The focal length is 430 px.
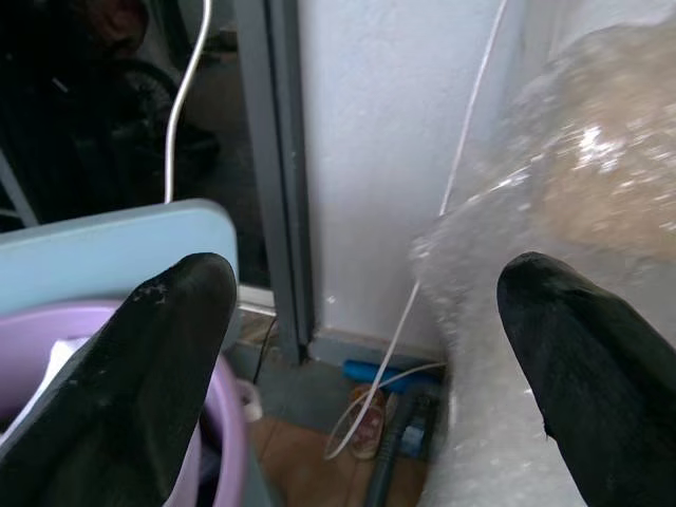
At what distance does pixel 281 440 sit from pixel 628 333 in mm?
980

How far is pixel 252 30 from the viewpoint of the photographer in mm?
643

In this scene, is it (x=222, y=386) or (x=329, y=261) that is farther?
(x=329, y=261)

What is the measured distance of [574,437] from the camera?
0.07 meters

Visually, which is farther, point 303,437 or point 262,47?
point 303,437

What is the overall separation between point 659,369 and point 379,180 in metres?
0.75

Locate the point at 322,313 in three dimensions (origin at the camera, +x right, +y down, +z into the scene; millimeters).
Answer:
(-47, 151, 1035)

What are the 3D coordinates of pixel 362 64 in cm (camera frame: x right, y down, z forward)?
(3.3, -29.2, 68.6)

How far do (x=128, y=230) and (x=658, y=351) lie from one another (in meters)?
0.43

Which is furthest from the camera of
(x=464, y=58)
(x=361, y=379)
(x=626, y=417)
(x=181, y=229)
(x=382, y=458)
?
(x=361, y=379)

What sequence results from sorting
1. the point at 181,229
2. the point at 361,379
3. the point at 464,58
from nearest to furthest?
the point at 181,229 → the point at 464,58 → the point at 361,379

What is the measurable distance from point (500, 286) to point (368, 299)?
87.4 centimetres

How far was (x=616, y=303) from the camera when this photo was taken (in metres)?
0.07

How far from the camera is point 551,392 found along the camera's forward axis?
0.08 metres

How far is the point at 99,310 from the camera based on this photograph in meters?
0.40

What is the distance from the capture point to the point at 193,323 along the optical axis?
0.259ft

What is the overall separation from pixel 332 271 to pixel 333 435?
35.7cm

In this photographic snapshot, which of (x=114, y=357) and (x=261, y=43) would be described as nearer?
(x=114, y=357)

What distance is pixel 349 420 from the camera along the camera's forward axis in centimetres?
96.6

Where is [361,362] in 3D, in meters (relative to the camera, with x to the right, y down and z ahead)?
(0.047, 0.273, 1.047)

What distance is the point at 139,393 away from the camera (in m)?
0.06

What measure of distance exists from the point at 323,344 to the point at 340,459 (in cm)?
26.0

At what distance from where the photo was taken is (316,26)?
67.2 centimetres
